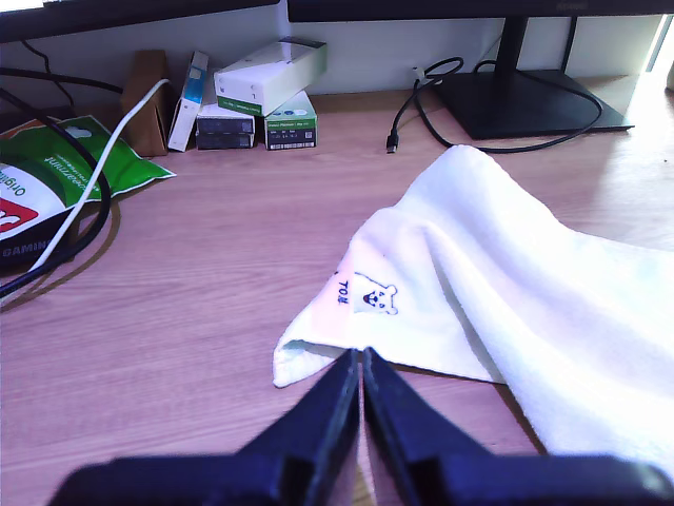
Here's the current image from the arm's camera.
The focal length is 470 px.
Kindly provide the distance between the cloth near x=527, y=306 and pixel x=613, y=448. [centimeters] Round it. approximately 9 centimeters
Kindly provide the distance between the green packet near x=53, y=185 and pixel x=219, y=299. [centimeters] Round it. approximately 18 centimeters
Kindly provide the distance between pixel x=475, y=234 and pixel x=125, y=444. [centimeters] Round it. approximately 24 centimeters
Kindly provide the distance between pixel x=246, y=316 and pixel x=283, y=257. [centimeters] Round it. approximately 6 centimeters
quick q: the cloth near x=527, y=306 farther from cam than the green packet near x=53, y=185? no
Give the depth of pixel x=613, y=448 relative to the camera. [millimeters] approximately 214 millimeters
